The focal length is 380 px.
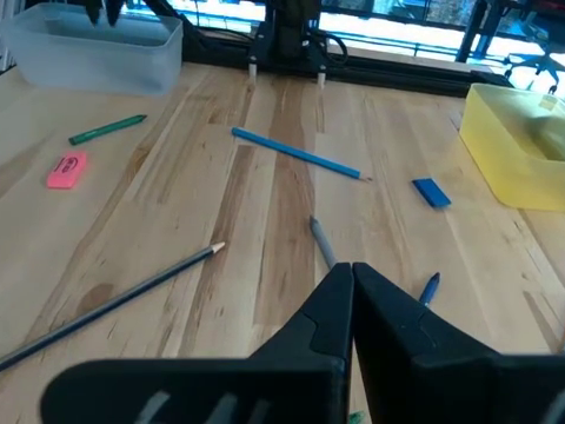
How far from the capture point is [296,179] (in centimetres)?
40.3

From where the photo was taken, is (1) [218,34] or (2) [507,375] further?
(1) [218,34]

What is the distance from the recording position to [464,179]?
432 mm

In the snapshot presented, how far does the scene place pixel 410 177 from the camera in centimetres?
42.5

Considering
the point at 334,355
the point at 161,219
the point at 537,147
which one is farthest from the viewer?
the point at 537,147

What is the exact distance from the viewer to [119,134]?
0.441m

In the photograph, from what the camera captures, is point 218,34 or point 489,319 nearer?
point 489,319

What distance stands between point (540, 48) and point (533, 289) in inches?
146.68

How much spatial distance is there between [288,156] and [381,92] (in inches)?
10.15

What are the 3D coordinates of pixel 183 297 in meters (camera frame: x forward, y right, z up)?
(0.284, -0.071, -0.062)

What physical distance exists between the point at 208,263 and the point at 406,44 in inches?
138.79

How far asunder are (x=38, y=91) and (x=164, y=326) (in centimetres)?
39.2

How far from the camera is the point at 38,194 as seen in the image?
1.165ft

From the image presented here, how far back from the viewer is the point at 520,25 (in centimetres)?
297.5

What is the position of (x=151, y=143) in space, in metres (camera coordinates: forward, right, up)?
(0.434, -0.143, 0.076)

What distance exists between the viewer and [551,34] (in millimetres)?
2791

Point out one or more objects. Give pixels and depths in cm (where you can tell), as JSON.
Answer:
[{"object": "grey stick", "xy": [324, 242], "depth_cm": 33.3}, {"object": "blue eraser", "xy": [431, 191], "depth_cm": 39.8}, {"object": "yellow bin", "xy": [543, 152]}, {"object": "pink eraser", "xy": [65, 170], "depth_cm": 38.3}]

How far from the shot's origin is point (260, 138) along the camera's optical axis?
1.475 feet
